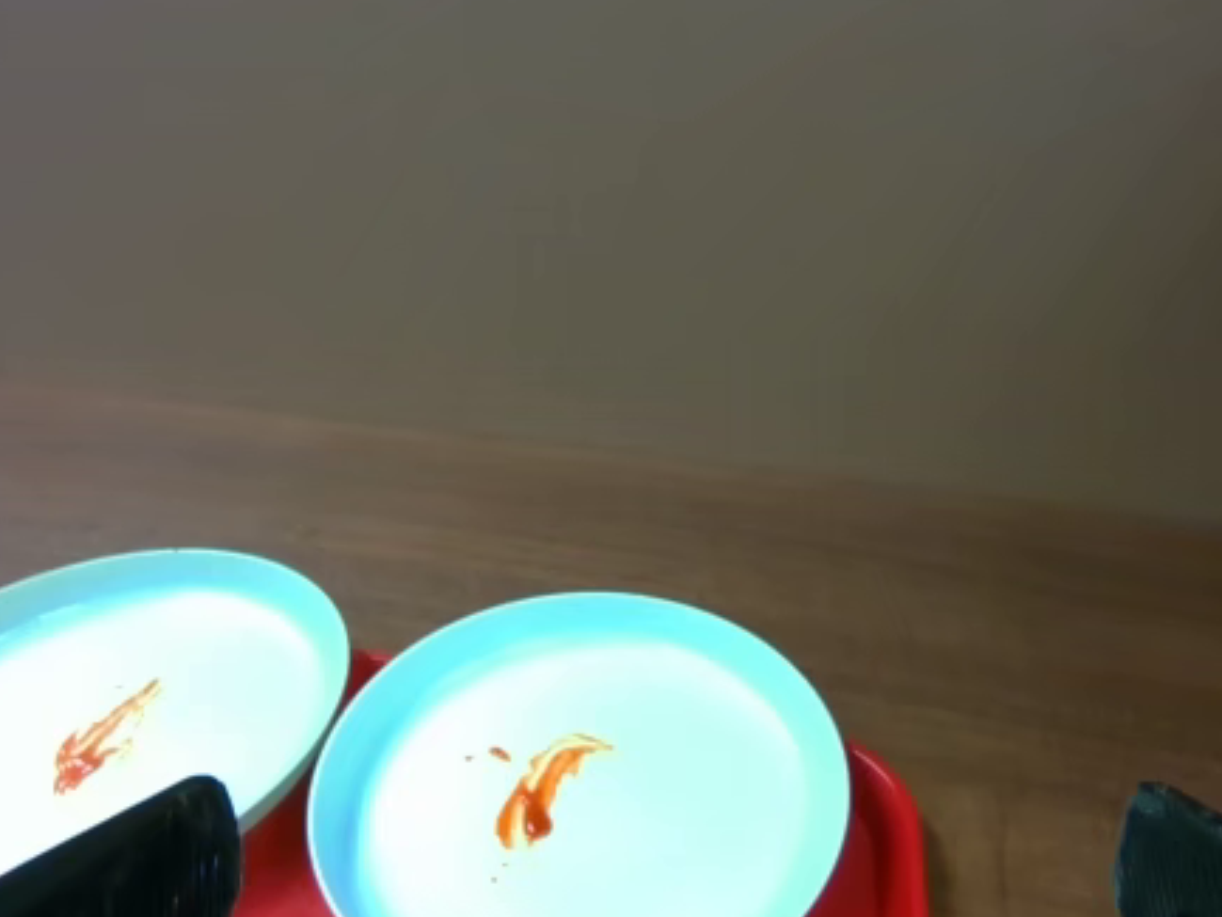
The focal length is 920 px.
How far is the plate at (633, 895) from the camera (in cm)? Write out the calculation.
Actual size ≈ 18.0 cm
Opposite edges: (311, 795), (848, 795)
Size in pixels = 848 - 311 = 537 px
Distance = focal length · actual size / size in pixels = 920 · 18.0 / 537 = 30.8 cm
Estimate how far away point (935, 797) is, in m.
0.359
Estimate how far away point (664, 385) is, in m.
0.622
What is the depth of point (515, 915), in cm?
28.5
